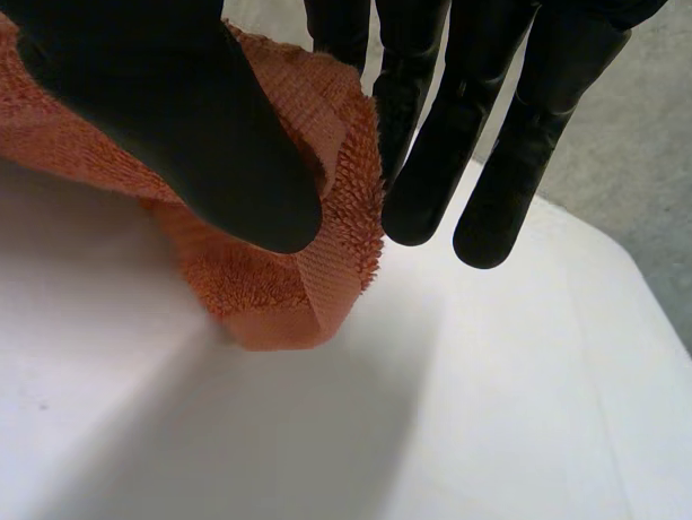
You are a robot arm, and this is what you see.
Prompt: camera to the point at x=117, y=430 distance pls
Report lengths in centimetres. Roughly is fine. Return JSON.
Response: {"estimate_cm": 14}

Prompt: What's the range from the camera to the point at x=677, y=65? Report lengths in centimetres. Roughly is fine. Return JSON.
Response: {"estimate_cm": 53}

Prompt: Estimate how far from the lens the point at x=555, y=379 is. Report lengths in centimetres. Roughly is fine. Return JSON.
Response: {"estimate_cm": 27}

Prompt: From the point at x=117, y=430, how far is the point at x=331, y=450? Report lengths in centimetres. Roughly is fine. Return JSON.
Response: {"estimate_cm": 8}

